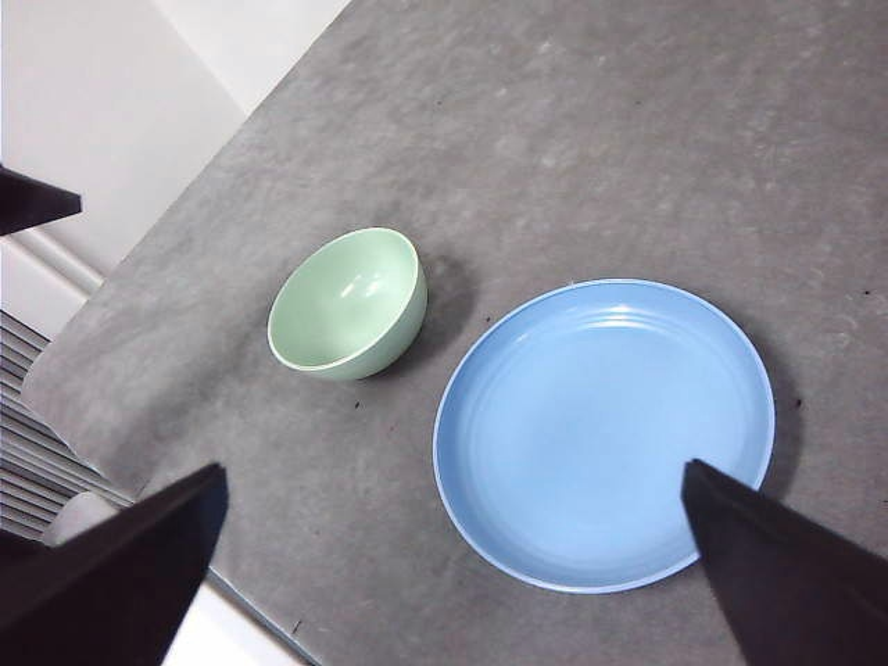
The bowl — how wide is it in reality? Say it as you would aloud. one hundred thirty-two millimetres
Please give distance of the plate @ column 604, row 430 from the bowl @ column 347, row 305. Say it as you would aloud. two hundred sixty-five millimetres
